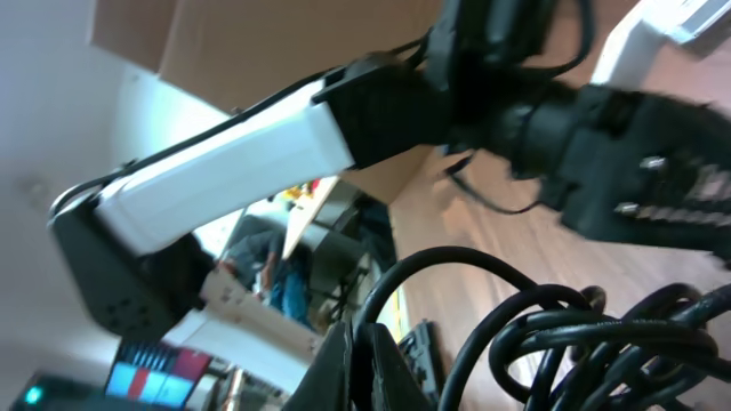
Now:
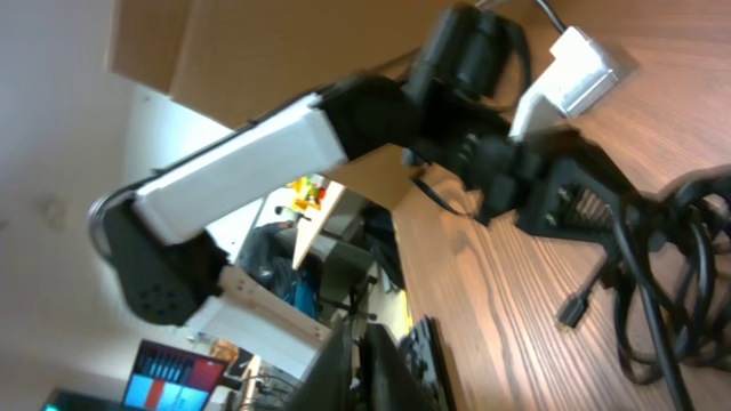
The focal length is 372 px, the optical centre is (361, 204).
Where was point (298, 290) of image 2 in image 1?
[288, 281]
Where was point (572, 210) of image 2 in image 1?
moved
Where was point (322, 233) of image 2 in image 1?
[314, 223]
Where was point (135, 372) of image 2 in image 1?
[118, 361]
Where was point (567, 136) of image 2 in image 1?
moved
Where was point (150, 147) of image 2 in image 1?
[138, 131]
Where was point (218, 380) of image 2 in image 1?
[204, 370]
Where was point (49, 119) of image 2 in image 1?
[32, 95]
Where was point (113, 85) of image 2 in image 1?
[100, 62]
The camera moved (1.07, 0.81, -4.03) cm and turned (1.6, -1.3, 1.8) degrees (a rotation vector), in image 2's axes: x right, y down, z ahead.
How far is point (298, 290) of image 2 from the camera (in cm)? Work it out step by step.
In image 1: (288, 281)
Lens distortion: small
Without the rotation = (288, 281) rotated by (-1.6, 1.3, -1.8) degrees = (299, 294)
Parallax in y = 294 − 290 = 4 px, too small to triangulate
Depth ≈ 241.9 cm
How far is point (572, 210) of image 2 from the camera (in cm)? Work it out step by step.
In image 1: it moved, so can't triangulate
Depth ≈ 24.6 cm
